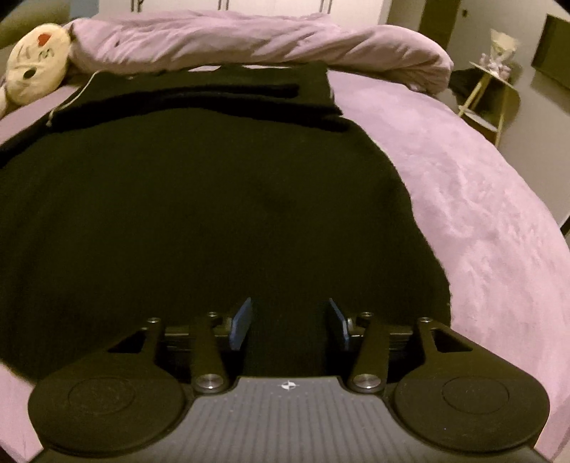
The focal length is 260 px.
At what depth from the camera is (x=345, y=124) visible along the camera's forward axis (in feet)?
0.944

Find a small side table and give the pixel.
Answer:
(492, 96)

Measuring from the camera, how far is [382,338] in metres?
0.076

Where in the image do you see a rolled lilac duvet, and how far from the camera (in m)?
(249, 39), 0.512 m

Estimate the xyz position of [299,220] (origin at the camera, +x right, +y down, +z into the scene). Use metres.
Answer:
(0.007, -0.012, 0.166)

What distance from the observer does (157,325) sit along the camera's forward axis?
3.22 inches

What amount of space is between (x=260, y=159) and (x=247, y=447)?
20.1 cm

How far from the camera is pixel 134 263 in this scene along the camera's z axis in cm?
13.4

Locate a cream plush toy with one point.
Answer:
[36,68]

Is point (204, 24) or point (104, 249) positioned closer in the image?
point (104, 249)

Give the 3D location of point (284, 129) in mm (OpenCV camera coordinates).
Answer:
(-5, -122, 277)

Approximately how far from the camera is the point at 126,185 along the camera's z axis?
0.189 m

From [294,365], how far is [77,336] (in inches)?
4.46

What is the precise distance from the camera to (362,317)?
0.313 feet

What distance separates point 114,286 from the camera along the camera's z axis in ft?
0.396

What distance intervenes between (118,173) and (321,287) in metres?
0.202

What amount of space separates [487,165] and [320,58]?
491 millimetres

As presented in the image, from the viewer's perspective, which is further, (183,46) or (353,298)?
(183,46)

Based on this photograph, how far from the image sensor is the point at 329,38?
53.9cm
